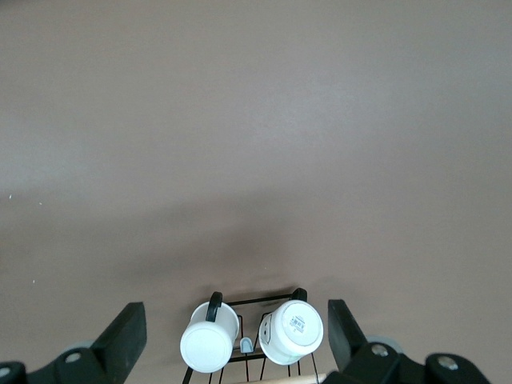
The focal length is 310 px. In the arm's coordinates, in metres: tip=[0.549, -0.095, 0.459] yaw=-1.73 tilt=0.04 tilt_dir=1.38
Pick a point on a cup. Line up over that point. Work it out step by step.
Cup: at (209, 338)
Spot straight below the gripper: (260, 196)
Offset right in the picture ≈ -0.082 m
Offset up in the picture ≈ -0.213 m
Picture right, in the arm's axes = (cos(yaw), sin(yaw)) = (cos(-1.73), sin(-1.73)) = (-0.159, -0.987)
Picture up, in the arm's axes = (-sin(yaw), cos(yaw)) = (0.987, -0.159)
Move = offset right × picture right + offset up × picture up = -0.082 × (-0.159, -0.987) + (-0.213) × (0.987, -0.159) = (-0.197, 0.115) m
Target = tip + move = (0.549, -0.095) + (-0.197, 0.115) = (0.352, 0.020) m
Distance to move = √((-0.197)² + 0.115²) = 0.228 m
Lined up to begin with (within 0.02 m)? 0.228 ≥ 0.02, so no
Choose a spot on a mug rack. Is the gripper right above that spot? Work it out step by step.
Mug rack: at (299, 294)
Spot straight below the gripper: (260, 196)
Offset right in the picture ≈ 0.073 m
Offset up in the picture ≈ -0.177 m
Picture right, in the arm's axes = (cos(yaw), sin(yaw)) = (cos(-1.73), sin(-1.73)) = (-0.159, -0.987)
Picture up, in the arm's axes = (-sin(yaw), cos(yaw)) = (0.987, -0.159)
Move = offset right × picture right + offset up × picture up = 0.073 × (-0.159, -0.987) + (-0.177) × (0.987, -0.159) = (-0.186, -0.044) m
Target = tip + move = (0.549, -0.095) + (-0.186, -0.044) = (0.363, -0.139) m
Distance to move = √((-0.186)² + (-0.044)²) = 0.191 m
Lined up (within 0.02 m)? 0.191 ≥ 0.02, so no
